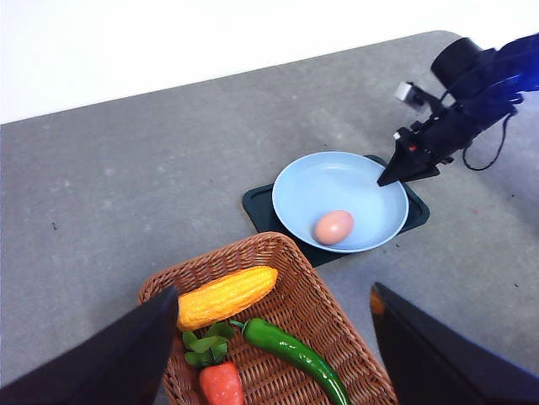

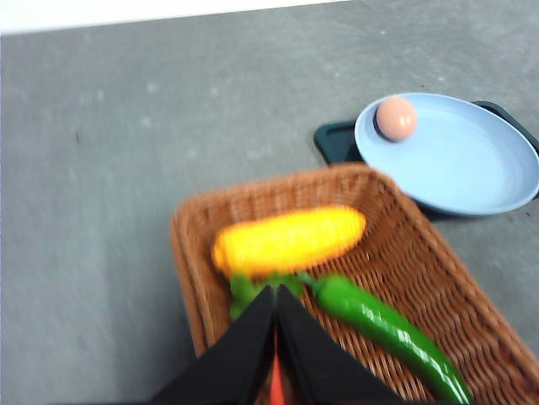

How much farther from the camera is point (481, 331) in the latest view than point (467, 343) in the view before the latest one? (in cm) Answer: 17.6 centimetres
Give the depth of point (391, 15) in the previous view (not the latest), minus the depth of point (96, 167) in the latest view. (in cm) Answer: 57.3 centimetres
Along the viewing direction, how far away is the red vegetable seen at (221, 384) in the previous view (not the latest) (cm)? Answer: Around 38.2 centimetres
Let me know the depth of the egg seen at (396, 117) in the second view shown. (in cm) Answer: Around 45.0 centimetres
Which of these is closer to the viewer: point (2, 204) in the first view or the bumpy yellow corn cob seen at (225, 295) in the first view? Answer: The bumpy yellow corn cob seen at (225, 295) in the first view
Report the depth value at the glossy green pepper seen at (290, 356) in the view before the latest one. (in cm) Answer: Around 41.8 centimetres
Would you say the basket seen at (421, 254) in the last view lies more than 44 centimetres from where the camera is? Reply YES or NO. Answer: NO
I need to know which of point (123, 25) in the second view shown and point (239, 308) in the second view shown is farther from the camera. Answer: Point (123, 25) in the second view shown
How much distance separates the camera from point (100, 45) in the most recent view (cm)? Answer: Around 58.0 centimetres
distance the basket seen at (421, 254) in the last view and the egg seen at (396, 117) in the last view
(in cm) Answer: Around 20.3 centimetres
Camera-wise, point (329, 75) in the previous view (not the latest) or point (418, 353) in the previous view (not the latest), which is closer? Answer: Point (418, 353) in the previous view (not the latest)
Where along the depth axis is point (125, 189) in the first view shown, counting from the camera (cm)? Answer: Around 61.9 centimetres
